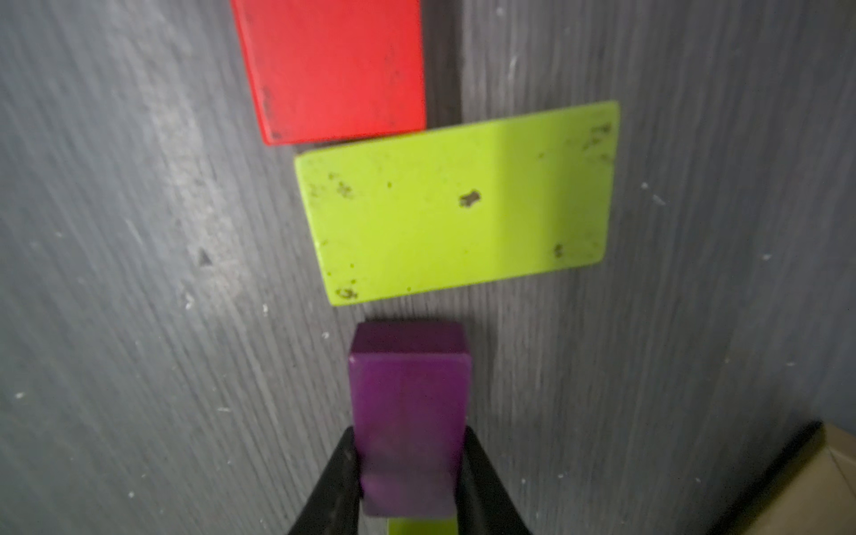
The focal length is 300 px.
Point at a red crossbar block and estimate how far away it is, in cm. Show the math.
Location: (331, 54)
Edges: (248, 72), (423, 60)
Size in pixels = sqrt((423 - 248)^2 + (72 - 60)^2) = 175 px
Physical size: about 3.0 cm
Distance = focal length * physical size / size in pixels = 300 * 3.0 / 175 = 5.1 cm
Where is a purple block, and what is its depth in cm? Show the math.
Location: (408, 361)
Edges: (354, 419), (465, 419)
Size in pixels = 465 - 354 = 111 px
Physical size: about 2.8 cm
Distance = focal length * physical size / size in pixels = 300 * 2.8 / 111 = 7.6 cm
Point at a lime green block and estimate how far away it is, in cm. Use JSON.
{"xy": [483, 201], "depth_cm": 5.8}
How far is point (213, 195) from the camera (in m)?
0.07
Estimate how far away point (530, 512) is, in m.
0.12
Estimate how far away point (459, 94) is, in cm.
6.5
